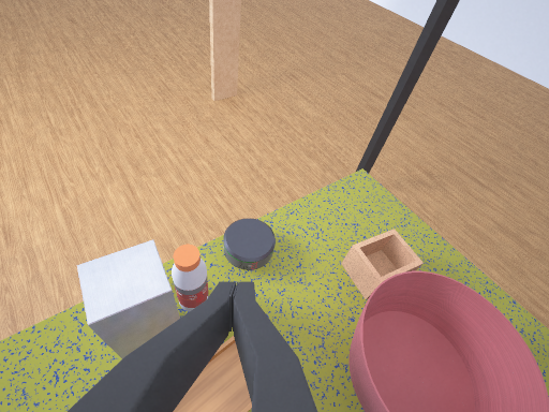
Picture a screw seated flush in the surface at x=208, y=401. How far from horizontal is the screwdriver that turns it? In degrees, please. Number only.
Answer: 90
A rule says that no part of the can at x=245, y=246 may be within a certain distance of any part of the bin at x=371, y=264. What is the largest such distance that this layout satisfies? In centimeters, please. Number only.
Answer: 12.0
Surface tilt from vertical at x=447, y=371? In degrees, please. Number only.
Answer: 90
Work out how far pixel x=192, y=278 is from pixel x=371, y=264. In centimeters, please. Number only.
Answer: 26.4
